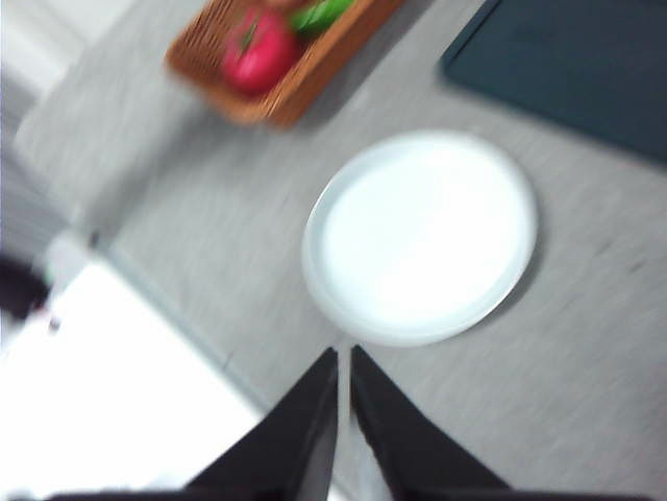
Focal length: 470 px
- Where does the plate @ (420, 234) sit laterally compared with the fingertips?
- Right: 2.6 in.
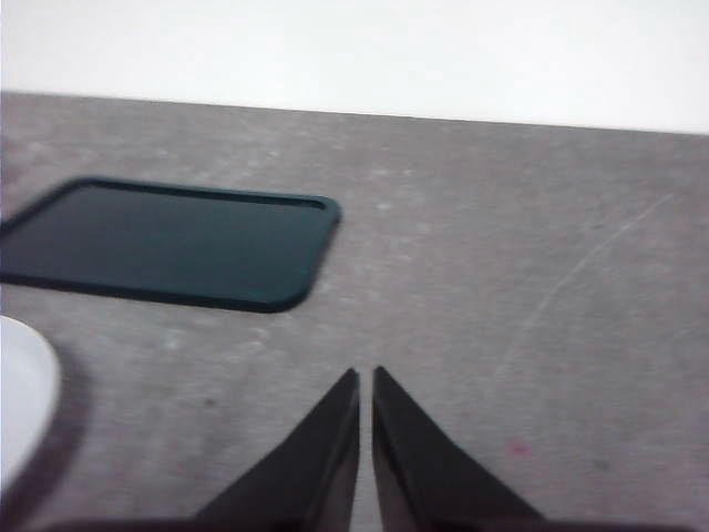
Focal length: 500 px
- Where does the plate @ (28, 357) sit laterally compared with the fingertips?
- Left: 7.3 in.
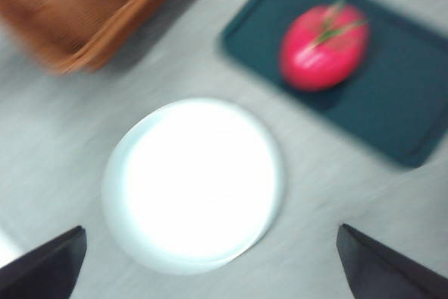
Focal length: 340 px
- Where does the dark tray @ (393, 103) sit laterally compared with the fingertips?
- Right: 7.7 in.
